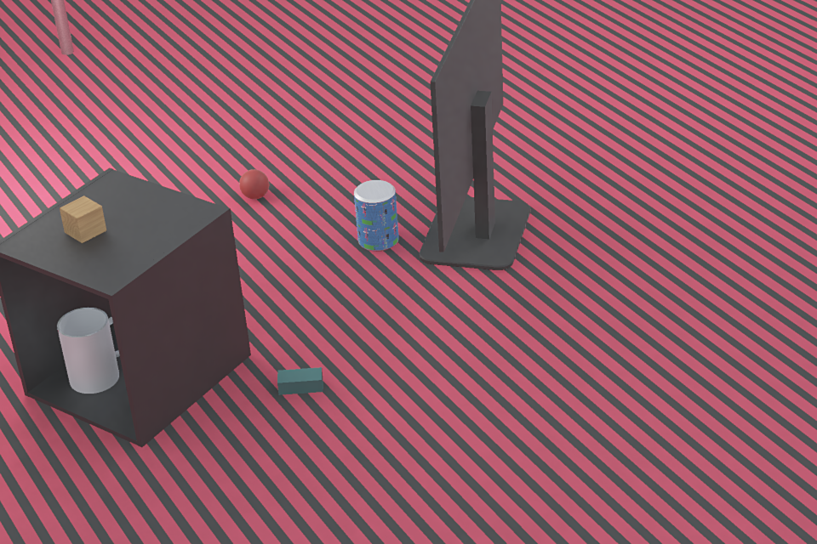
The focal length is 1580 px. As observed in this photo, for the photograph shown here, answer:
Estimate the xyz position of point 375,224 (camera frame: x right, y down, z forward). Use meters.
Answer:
(-0.058, -0.084, 2.804)

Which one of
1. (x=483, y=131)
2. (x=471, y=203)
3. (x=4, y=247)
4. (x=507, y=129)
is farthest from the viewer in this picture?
(x=507, y=129)

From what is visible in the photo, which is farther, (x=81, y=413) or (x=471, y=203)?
(x=471, y=203)

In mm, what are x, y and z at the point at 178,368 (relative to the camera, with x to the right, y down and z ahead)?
(-357, 150, 2450)

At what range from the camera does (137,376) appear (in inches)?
93.31

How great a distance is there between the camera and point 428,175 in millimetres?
3048

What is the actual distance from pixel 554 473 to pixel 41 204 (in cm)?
124.0

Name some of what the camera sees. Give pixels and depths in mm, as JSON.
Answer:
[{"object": "block", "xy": [299, 381], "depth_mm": 2504}, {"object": "monitor", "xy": [470, 150], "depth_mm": 2727}]

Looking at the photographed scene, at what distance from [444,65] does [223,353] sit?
0.580 meters

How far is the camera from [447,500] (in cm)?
229.5

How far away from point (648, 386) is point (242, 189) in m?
0.916

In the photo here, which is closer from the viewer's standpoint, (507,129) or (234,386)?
(234,386)

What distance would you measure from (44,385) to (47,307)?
0.433ft

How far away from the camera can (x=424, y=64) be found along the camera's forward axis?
343.4cm

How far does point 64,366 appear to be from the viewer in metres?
2.596

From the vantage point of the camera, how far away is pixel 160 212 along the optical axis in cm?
244.6

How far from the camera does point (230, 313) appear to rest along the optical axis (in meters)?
2.525

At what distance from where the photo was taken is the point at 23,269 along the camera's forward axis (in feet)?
8.054
